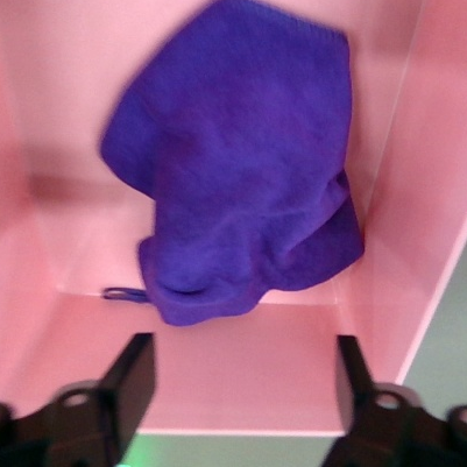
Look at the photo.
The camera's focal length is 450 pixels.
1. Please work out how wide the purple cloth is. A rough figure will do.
The purple cloth is approximately 13 cm in width.
